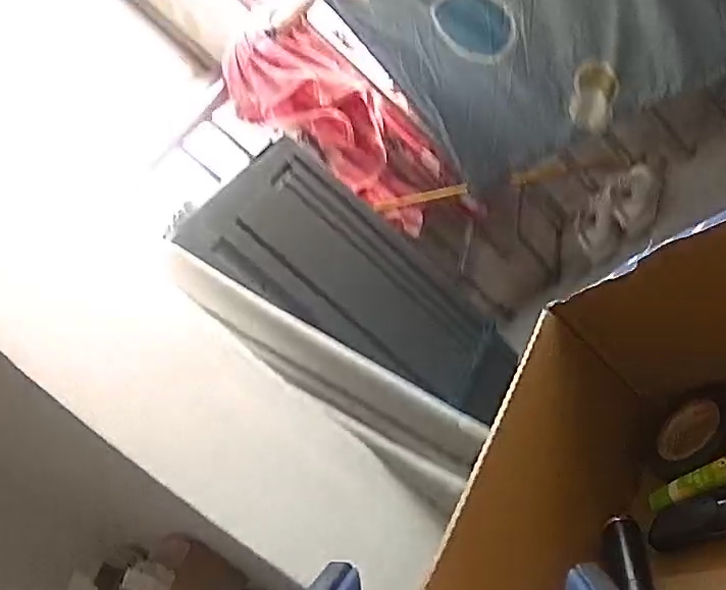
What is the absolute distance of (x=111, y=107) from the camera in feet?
7.36

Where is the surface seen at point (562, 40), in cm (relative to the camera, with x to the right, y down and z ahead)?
(49.7, -67.8, 186.6)

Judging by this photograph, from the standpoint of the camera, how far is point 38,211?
49.77 inches

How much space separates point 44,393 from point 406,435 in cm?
69.4

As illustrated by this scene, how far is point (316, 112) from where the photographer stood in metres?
2.27

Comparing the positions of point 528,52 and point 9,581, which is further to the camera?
point 528,52

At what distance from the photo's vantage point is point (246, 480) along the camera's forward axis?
1255 millimetres

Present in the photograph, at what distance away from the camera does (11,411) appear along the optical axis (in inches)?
48.31

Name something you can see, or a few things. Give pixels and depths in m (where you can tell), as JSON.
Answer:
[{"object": "black cylinder", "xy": [627, 556]}, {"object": "tape roll", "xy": [698, 424], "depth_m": 0.445}]

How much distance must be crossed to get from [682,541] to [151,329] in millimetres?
1047

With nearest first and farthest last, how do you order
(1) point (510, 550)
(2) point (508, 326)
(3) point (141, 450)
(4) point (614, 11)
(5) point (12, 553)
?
(1) point (510, 550)
(3) point (141, 450)
(5) point (12, 553)
(4) point (614, 11)
(2) point (508, 326)

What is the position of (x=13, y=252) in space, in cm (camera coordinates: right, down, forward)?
(-59.3, -8.9, 119.8)

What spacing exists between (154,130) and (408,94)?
2.605 feet

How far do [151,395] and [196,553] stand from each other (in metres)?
0.31

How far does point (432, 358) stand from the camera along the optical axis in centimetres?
166.9

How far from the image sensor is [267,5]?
232.9cm

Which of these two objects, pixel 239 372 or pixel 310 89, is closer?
pixel 239 372

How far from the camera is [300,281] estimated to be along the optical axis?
5.189ft
